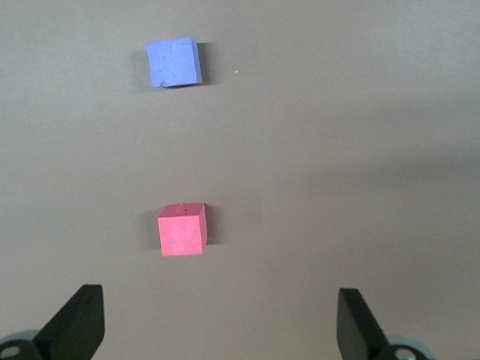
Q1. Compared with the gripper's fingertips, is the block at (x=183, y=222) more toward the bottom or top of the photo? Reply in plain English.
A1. The block at (x=183, y=222) is closer to the top edge than the gripper's fingertips.

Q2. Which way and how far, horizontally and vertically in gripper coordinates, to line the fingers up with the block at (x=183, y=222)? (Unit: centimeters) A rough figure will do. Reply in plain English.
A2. To line the gripper up with the block at (x=183, y=222) in its own frame, it should move 8 cm to the left and 6 cm down.

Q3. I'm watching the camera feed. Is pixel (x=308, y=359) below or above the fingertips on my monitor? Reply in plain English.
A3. Pixel (x=308, y=359) appears below the fingertips in the picture.

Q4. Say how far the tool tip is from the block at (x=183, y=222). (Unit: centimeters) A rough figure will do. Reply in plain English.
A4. The separation between the fingertips and the block at (x=183, y=222) measures 41 cm.

